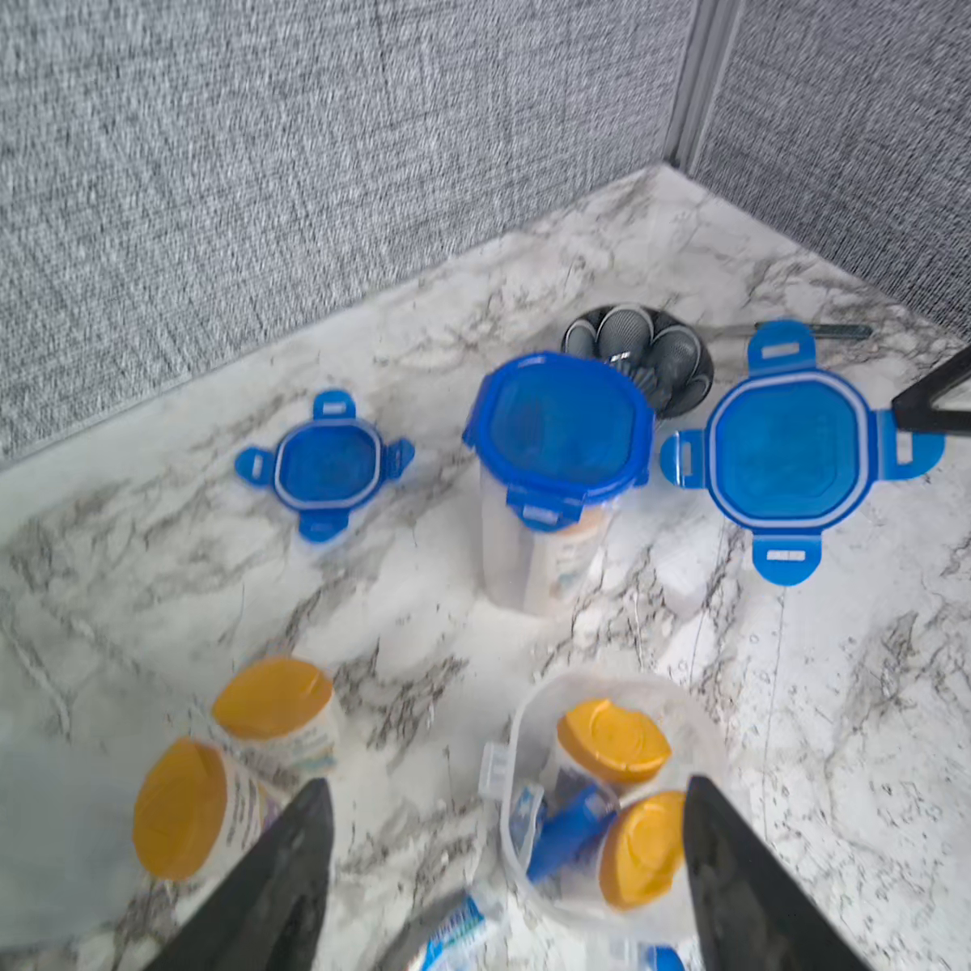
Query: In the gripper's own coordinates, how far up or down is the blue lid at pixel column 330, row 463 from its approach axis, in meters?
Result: Move the gripper 0.07 m down.
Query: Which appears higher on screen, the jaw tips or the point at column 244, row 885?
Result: In the image, the jaw tips appear higher than the point at column 244, row 885.
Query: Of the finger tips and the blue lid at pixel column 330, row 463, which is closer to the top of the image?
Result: The blue lid at pixel column 330, row 463 is nearer the top of the image than the finger tips.
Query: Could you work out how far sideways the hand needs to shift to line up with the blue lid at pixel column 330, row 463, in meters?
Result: Maybe 0.12 m left.
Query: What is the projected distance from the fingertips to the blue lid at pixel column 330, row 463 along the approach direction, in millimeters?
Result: Approx. 294 mm.
